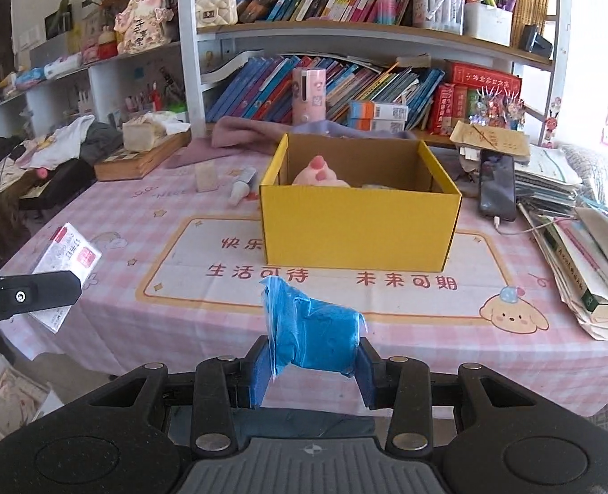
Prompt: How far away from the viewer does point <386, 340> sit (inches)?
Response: 13.7 in

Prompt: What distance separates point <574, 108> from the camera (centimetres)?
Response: 84.4 cm

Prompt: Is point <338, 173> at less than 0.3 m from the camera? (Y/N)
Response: N

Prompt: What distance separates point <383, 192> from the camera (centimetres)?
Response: 37.1 cm

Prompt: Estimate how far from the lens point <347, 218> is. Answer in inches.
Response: 15.6 in

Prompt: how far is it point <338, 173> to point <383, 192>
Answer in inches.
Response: 8.9 in

